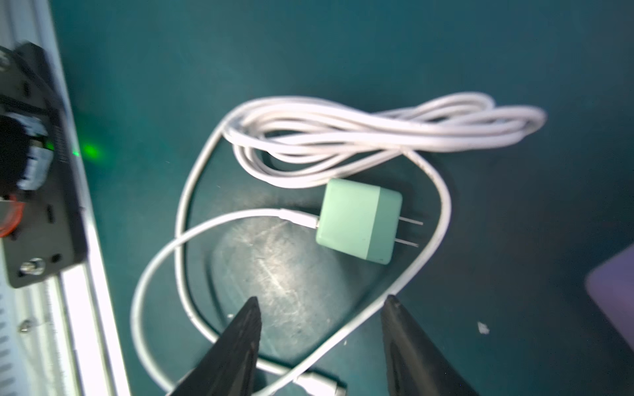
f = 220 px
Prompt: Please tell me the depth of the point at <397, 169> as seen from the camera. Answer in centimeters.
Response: 15.6 centimeters

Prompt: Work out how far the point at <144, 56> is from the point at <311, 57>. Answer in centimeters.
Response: 15.0 centimeters

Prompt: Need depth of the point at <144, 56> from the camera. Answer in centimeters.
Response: 19.4 centimeters

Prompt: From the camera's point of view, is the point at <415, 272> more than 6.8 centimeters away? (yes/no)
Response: yes

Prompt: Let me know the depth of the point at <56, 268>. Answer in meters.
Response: 0.178 meters

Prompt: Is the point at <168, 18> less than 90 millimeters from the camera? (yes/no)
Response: no

